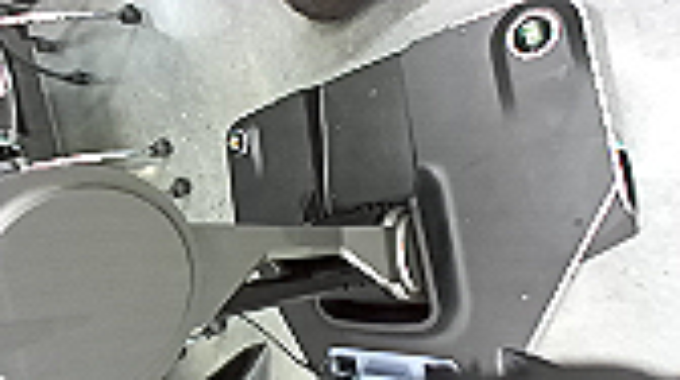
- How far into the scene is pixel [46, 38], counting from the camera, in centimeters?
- Pixel [46, 38] sits about 186.6 cm away.
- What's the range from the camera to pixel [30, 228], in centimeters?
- I'd say 17.9 cm.
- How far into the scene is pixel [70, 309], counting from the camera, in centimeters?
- Maybe 19.0 cm.
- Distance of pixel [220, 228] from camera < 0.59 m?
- yes
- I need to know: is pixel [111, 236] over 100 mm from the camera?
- yes
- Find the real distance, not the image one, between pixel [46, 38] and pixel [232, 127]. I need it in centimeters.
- Looks like 181.6 cm.
